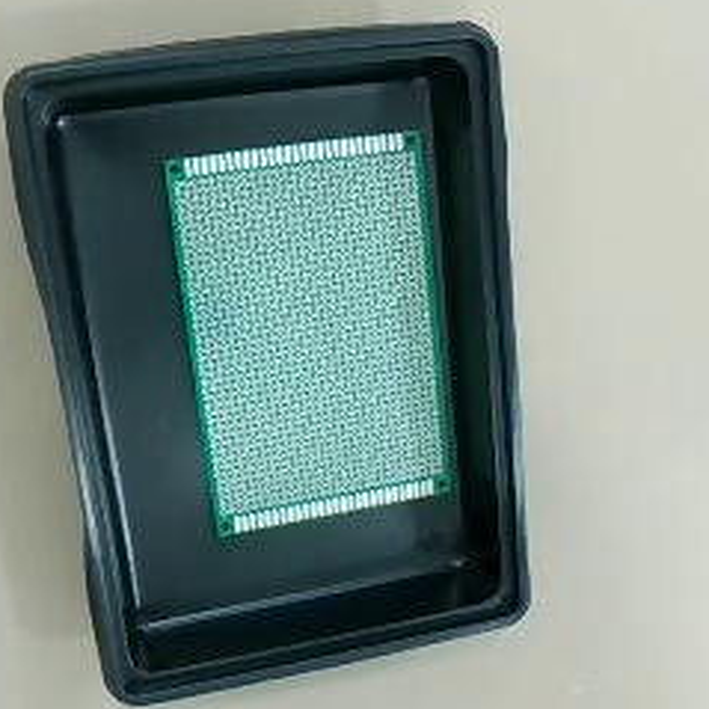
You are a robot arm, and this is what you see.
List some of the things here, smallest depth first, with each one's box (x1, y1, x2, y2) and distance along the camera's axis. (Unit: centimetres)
green perforated circuit board: [166, 133, 454, 537], 32.4 cm
black plastic tray: [3, 24, 528, 703], 34.4 cm

